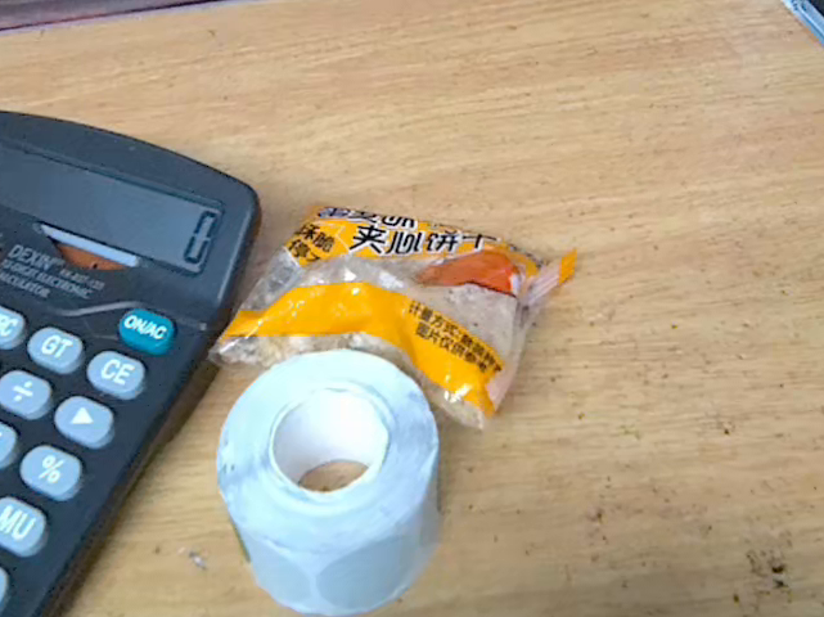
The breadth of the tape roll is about 5.0 centimetres.
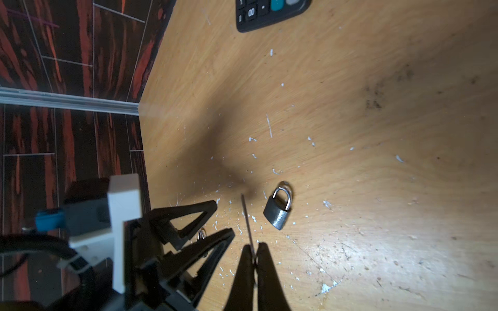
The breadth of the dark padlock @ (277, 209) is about 3.0 centimetres.
